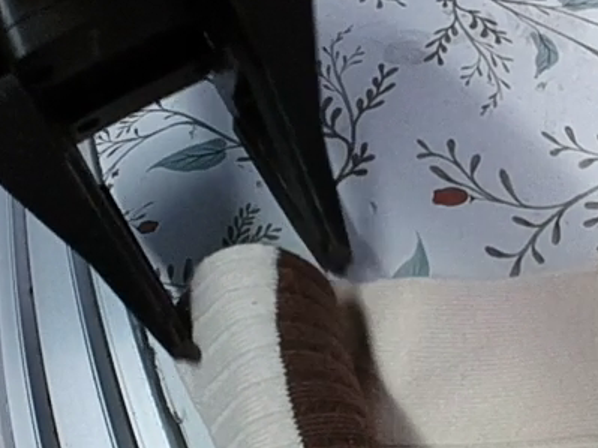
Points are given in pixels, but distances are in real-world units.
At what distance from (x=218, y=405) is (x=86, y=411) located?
0.224 feet

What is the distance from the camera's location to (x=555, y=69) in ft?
0.53

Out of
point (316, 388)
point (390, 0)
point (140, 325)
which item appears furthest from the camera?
point (390, 0)

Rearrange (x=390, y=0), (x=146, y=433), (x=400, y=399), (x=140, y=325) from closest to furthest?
1. (x=400, y=399)
2. (x=146, y=433)
3. (x=140, y=325)
4. (x=390, y=0)

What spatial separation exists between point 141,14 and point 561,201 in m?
0.12

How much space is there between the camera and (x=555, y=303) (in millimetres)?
114

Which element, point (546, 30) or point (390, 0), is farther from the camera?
point (390, 0)

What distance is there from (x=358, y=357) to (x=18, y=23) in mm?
109

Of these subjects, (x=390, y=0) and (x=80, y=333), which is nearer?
(x=80, y=333)

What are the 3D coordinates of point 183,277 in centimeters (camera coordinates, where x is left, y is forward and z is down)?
(3.7, 16.0, 1.7)

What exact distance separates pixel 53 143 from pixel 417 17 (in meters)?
0.16

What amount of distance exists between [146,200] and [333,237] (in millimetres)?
89

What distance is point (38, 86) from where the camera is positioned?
4.05 inches

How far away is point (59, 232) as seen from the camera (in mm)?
101

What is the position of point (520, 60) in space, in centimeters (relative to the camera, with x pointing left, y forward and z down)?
(-8.0, 16.8, -6.0)

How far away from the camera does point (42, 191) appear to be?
98mm

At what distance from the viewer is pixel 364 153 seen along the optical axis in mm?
165

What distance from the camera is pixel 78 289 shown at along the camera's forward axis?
172 mm

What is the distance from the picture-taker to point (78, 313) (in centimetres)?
16.6

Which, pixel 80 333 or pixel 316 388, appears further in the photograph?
pixel 80 333

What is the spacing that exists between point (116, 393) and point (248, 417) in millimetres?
74

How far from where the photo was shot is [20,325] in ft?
0.56

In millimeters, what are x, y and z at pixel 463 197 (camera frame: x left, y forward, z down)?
(-48, 145, -8)
